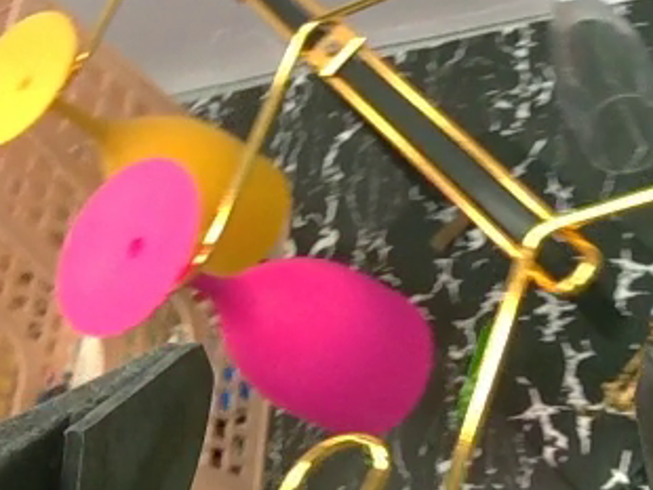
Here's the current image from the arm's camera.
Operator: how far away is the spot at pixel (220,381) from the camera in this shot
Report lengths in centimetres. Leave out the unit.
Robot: 59.7
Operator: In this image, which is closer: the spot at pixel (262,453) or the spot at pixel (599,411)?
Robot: spot at pixel (599,411)
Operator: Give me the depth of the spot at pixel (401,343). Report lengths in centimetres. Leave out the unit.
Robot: 40.9
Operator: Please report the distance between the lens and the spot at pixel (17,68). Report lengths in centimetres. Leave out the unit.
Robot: 43.5
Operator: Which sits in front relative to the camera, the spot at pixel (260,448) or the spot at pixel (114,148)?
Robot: spot at pixel (114,148)
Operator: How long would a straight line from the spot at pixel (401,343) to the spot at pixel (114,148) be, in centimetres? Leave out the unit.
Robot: 18.8
